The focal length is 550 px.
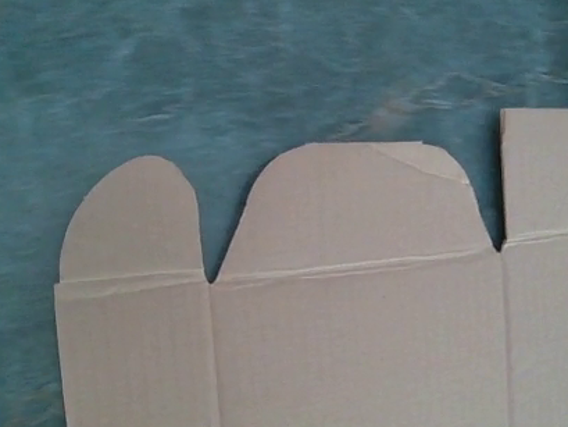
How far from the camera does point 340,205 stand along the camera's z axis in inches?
6.68

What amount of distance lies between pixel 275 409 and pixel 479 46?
140mm

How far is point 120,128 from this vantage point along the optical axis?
14.8 cm

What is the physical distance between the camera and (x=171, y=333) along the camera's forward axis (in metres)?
0.149

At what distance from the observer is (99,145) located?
14.6cm

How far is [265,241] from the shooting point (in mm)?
160

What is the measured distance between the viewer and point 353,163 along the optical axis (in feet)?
0.565

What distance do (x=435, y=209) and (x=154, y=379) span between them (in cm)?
10.4

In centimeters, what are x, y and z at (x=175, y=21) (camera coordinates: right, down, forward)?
(-3.0, -5.3, 15.5)

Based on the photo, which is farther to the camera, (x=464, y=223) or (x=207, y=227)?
(x=464, y=223)

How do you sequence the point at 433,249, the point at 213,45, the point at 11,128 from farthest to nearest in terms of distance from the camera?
the point at 433,249, the point at 213,45, the point at 11,128

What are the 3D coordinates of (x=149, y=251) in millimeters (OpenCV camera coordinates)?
(-37, 10, 149)

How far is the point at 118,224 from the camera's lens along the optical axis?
146 mm

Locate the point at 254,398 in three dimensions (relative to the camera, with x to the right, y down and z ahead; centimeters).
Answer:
(-0.9, 5.4, 15.6)

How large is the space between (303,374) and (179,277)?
0.156 ft

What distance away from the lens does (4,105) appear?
0.455ft

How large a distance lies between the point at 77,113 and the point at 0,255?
0.041 meters

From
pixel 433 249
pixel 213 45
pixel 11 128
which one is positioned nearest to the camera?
pixel 11 128

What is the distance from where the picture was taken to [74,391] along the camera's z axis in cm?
13.9

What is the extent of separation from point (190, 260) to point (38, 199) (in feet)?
0.138

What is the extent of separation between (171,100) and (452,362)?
12.2 cm

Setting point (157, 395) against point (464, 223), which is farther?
point (464, 223)

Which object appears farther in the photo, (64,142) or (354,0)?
(354,0)
